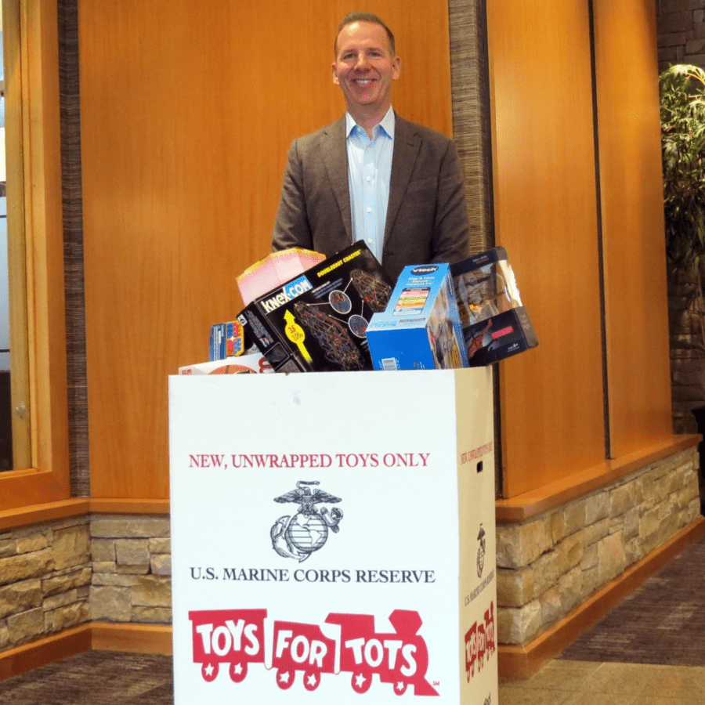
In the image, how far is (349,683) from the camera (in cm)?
154

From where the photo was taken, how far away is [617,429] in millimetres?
4246

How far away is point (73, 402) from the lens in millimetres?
3332

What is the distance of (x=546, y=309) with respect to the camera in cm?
339

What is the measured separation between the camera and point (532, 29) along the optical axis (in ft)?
11.1

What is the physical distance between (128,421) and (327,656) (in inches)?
74.2

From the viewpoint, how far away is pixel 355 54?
2.35m

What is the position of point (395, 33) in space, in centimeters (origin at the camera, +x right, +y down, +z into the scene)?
(13, -95, 300)

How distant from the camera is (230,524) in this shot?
1600mm

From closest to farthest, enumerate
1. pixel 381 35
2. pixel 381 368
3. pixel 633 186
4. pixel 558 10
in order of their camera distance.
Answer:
pixel 381 368, pixel 381 35, pixel 558 10, pixel 633 186

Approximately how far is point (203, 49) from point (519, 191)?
1113 millimetres

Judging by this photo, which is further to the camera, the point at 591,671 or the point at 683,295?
the point at 683,295

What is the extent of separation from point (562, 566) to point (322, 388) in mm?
2009

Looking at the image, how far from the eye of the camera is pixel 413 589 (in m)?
1.53

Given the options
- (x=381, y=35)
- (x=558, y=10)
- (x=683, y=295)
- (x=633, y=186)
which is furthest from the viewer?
(x=683, y=295)

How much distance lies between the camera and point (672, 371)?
6.18 metres

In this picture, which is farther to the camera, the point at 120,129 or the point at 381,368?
the point at 120,129

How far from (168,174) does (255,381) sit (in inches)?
73.2

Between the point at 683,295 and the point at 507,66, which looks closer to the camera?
the point at 507,66

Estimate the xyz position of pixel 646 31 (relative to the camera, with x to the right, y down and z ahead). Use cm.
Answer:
(151, -165, 519)

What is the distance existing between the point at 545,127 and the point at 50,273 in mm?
1737

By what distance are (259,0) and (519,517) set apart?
1792 millimetres

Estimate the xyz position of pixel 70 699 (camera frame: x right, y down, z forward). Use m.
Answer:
(-0.77, 0.94, 2.73)
